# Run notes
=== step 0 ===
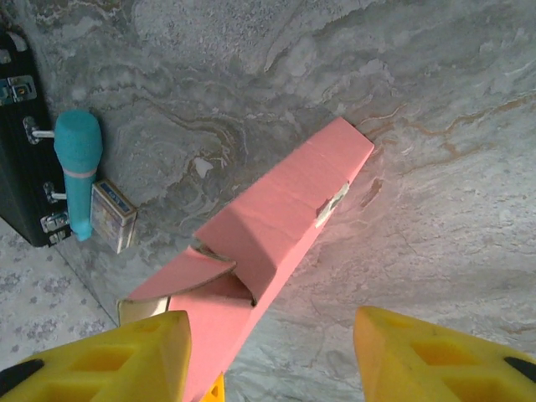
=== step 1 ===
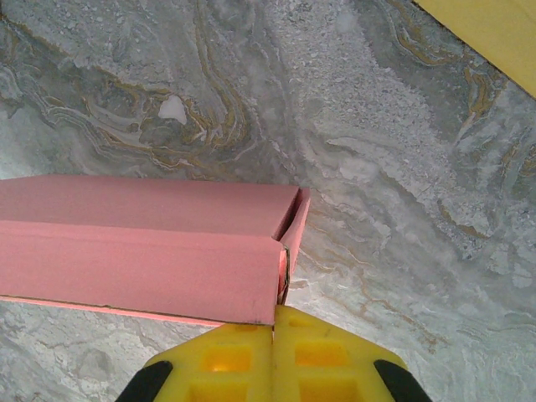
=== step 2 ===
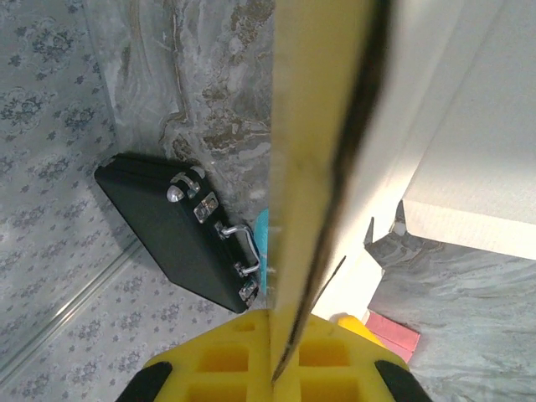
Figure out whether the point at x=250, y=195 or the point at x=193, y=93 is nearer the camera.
point at x=193, y=93
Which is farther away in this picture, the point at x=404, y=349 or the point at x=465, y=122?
point at x=404, y=349
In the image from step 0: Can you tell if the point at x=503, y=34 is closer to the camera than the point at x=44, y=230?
yes
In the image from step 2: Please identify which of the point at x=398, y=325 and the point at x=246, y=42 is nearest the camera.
point at x=246, y=42
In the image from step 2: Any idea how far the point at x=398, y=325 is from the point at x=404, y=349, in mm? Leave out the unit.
31
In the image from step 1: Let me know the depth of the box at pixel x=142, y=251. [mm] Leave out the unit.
102
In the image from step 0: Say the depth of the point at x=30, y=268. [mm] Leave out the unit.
655
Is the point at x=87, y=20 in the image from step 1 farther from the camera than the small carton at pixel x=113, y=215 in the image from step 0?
no
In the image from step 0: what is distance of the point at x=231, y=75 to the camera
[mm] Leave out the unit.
226
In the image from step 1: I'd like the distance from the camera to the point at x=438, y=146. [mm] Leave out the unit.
205
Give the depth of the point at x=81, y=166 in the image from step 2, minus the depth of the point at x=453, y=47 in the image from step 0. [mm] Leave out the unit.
388
